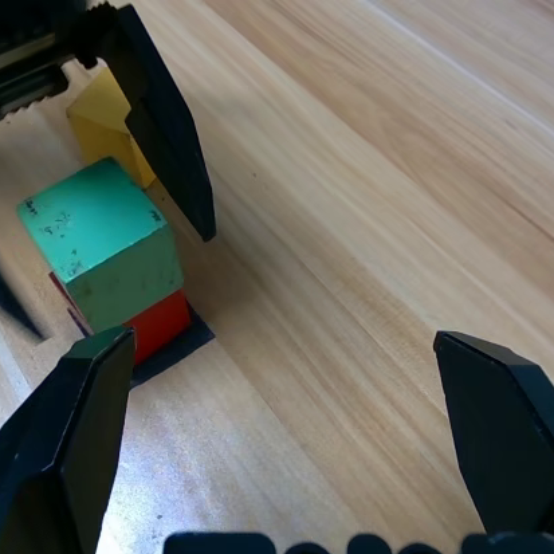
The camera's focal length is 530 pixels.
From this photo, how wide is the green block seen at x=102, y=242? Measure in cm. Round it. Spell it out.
Four centimetres.
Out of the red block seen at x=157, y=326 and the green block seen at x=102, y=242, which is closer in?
The green block.
